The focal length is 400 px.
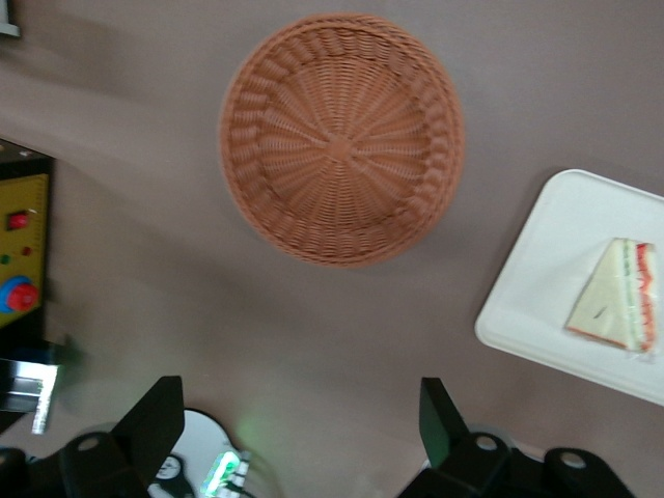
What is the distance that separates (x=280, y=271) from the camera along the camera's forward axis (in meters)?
0.599

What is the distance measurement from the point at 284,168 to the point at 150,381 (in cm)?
45.3

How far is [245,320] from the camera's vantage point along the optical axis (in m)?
0.634

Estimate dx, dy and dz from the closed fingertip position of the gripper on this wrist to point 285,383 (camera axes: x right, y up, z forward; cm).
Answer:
(-6.9, -16.0, 50.0)

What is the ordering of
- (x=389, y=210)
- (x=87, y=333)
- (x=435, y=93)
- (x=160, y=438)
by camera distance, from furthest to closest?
(x=87, y=333) > (x=389, y=210) > (x=435, y=93) > (x=160, y=438)

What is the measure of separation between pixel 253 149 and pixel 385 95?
0.181m

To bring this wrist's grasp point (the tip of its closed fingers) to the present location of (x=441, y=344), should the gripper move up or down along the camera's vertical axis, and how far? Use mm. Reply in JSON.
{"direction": "down", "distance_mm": 83}

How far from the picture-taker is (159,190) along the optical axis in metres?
0.584

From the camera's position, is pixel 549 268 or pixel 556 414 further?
pixel 556 414

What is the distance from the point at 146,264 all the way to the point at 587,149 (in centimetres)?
63.5

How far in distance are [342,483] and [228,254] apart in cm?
46.1

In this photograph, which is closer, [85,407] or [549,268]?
[549,268]

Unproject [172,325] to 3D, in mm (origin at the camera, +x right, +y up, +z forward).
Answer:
(-265, -116, 657)

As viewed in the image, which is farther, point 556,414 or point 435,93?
point 556,414

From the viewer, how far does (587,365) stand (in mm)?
577

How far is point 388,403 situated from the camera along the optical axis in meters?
0.648

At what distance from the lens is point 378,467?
0.694 meters

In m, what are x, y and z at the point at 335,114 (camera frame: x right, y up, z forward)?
(0.001, 0.174, 0.501)

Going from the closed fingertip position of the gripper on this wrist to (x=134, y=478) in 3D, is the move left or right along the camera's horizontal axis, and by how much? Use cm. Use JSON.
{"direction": "left", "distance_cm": 3.1}

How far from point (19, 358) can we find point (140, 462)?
0.688m

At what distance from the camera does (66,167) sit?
1.941 ft

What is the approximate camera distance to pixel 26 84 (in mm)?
559

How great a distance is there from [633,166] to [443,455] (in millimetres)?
524

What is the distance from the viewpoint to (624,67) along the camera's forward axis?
45.6 centimetres

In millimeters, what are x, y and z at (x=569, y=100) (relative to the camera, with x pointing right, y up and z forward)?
(278, 183, 474)

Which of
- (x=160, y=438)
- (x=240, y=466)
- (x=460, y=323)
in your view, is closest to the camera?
(x=160, y=438)

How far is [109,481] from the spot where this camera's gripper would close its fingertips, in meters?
0.086
